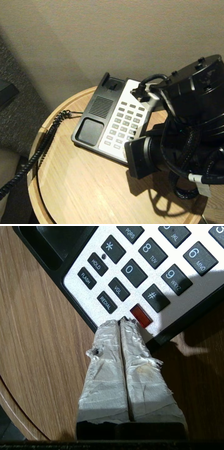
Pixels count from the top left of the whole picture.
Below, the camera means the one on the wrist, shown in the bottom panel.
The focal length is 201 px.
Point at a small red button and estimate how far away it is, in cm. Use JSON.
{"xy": [141, 315], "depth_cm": 11.9}
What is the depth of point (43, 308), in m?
0.192
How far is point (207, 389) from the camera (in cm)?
14.5
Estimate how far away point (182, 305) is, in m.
0.107
